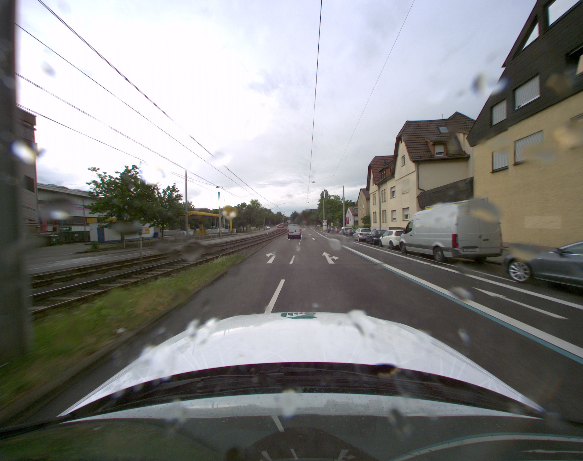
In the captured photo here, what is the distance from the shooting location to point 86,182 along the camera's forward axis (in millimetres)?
22290

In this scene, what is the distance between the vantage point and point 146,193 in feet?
81.8

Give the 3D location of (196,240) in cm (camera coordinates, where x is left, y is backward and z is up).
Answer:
(1765, -3872, -206)

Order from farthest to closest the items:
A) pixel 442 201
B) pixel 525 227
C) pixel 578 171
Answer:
pixel 442 201
pixel 525 227
pixel 578 171

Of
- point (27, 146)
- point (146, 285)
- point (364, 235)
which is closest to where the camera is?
point (27, 146)

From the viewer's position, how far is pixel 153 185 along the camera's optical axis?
87.2 ft

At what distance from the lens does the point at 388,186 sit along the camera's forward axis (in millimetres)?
31770

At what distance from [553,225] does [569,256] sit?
7443mm

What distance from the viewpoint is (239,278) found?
692cm

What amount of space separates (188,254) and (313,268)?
10.8 meters

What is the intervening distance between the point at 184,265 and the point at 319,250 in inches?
351

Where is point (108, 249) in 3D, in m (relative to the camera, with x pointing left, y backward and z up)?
(19.33, -22.55, -2.04)

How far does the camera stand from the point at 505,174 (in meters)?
12.8

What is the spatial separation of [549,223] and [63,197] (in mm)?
64991

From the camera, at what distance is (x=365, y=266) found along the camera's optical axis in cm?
881

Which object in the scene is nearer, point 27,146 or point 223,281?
point 27,146

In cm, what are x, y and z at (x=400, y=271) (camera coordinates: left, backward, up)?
(-376, -780, -150)

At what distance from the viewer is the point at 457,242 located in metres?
9.06

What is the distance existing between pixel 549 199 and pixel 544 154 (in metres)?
2.12

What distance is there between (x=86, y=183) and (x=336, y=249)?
2602 centimetres

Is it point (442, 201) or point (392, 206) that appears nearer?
point (442, 201)

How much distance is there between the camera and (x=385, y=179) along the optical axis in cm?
3153

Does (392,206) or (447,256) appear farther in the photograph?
(392,206)
